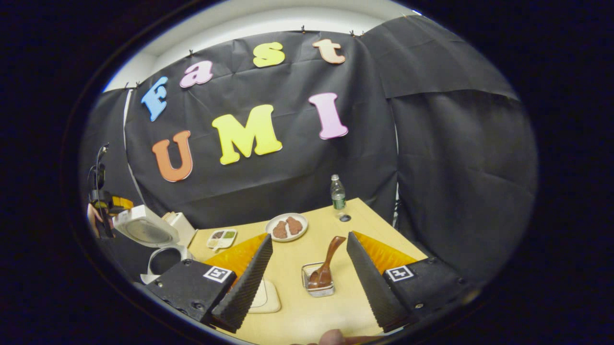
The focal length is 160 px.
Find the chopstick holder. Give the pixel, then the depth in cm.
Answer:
(317, 280), 28.7 cm

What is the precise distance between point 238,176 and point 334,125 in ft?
2.009

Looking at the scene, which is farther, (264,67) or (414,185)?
(414,185)

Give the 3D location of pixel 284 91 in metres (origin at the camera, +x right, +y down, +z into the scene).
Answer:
(-0.135, -0.540, 0.743)

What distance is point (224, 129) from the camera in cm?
71.3

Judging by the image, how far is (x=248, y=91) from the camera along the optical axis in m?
0.700

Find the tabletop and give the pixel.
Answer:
(307,314)

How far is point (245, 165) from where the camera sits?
770 millimetres

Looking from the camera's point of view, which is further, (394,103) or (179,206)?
(394,103)

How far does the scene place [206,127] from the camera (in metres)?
0.677

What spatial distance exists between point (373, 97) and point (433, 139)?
482mm

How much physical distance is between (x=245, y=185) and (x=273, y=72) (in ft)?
2.545

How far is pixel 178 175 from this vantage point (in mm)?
649

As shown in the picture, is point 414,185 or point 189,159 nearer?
point 189,159

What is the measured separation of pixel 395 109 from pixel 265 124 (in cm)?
81.8

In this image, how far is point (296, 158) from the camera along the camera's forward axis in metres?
0.806

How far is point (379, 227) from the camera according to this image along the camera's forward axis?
527 mm

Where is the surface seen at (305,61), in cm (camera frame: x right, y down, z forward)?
(-1.4, -82.2, 71.2)

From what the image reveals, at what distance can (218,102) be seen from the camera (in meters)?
0.669
